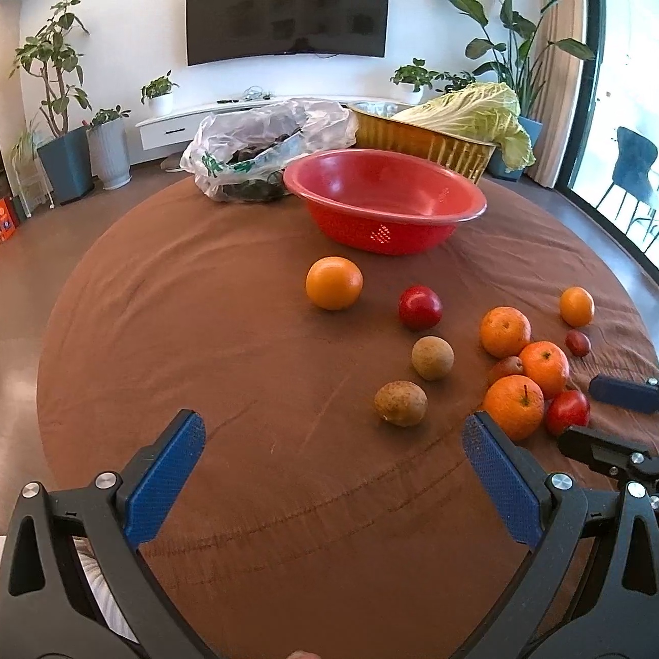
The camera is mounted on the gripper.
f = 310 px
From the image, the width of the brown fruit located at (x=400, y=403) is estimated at 2.8 cm.
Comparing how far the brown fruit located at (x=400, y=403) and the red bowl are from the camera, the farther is the red bowl.
